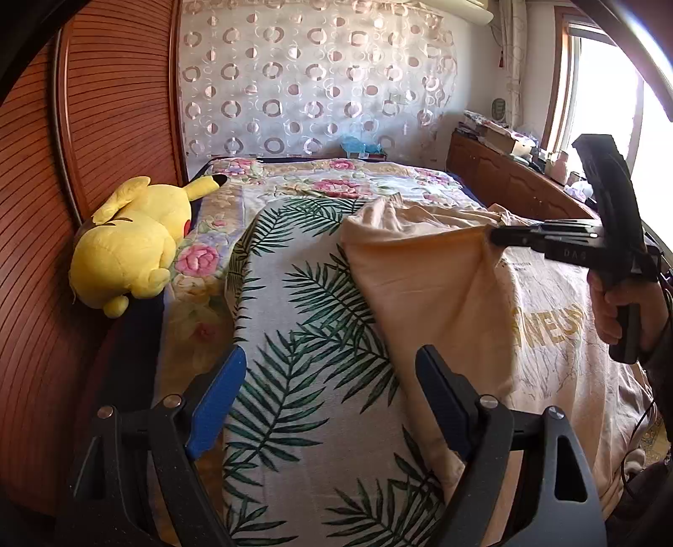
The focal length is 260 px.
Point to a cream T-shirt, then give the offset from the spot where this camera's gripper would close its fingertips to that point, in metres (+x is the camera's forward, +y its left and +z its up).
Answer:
(425, 277), offset (0.089, -0.085, 0.039)

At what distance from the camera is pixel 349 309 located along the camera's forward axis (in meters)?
0.217

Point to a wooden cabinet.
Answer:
[505, 172]

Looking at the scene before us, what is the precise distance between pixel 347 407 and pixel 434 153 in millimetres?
2331

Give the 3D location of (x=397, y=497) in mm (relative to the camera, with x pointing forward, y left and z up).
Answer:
(110, -40, -126)

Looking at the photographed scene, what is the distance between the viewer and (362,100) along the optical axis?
1.613 m

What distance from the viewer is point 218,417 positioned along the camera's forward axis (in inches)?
3.06

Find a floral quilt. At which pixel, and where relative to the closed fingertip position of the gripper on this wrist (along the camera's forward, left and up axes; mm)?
(337,181), offset (994, -33, 498)

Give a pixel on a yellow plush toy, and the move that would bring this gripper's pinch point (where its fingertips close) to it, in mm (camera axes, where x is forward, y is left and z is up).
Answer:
(131, 244), offset (234, 359, 104)

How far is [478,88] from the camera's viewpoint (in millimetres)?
1523

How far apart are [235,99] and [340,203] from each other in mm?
1775

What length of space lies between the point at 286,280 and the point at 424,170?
147.1 cm

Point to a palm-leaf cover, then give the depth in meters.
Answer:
[295, 320], 0.204 meters

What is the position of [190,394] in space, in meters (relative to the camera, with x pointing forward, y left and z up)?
(0.072, 0.047, -0.037)

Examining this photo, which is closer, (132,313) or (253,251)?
(253,251)

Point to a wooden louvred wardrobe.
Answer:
(84, 126)

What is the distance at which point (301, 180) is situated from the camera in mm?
1117

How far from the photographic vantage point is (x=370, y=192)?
106.2 cm

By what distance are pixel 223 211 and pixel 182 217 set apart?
27.0cm

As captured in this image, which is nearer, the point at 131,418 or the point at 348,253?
the point at 131,418

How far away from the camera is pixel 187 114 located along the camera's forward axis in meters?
1.428

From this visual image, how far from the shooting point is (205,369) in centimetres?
39.1

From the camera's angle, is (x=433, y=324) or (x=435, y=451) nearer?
(x=435, y=451)
